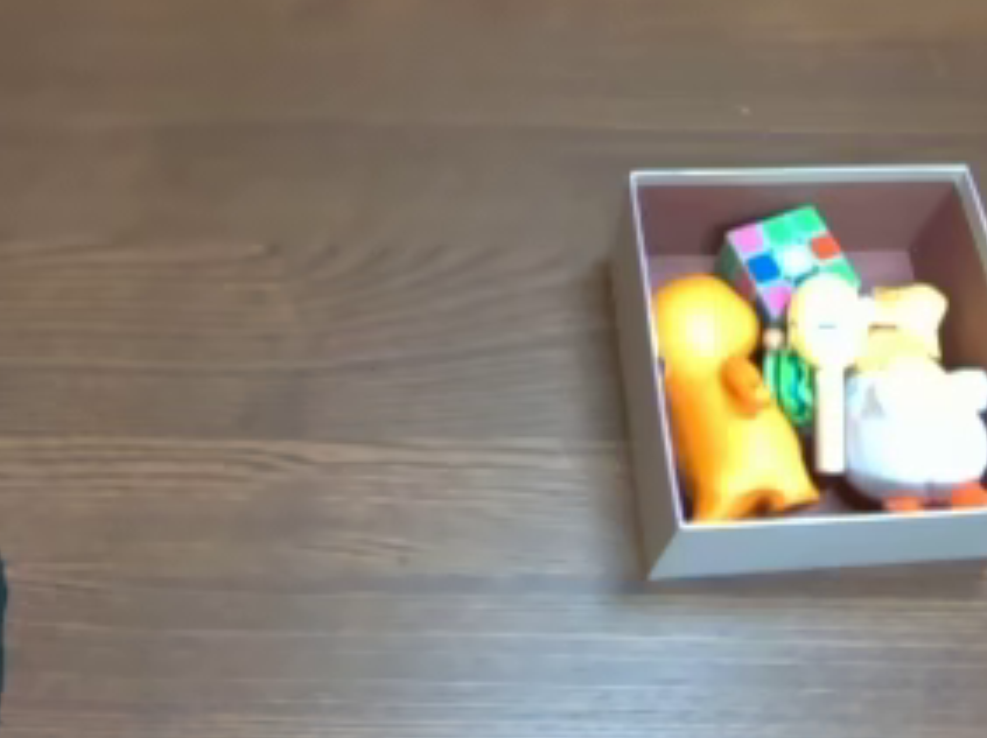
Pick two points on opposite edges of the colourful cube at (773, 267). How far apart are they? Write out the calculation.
Real size ~ 6.4 cm
Edge pixels: (732, 286), (834, 240)
Size in pixels = sqrt((834 - 732)**2 + (286 - 240)**2) = 112 px
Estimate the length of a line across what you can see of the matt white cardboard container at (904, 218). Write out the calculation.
Real size ~ 20.7 cm
Edge pixels: (830, 169), (853, 563)
Size in pixels = sqrt((853 - 830)**2 + (563 - 169)**2) = 395 px
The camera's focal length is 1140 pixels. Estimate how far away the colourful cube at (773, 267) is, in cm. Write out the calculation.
Distance = focal length * real size / size in pixels = 1140 * 6.4 / 112 = 65.1 cm
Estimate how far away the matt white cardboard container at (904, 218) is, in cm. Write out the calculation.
Distance = focal length * real size / size in pixels = 1140 * 20.7 / 395 = 59.7 cm
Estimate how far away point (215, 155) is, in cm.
69.1
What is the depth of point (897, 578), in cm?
59.3
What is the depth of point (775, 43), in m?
0.78
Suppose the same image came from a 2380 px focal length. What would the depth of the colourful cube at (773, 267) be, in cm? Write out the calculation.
Distance = focal length * real size / size in pixels = 2380 * 6.4 / 112 = 136.0 cm
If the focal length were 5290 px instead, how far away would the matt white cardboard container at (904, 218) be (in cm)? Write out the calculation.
Distance = focal length * real size / size in pixels = 5290 * 20.7 / 395 = 277.2 cm
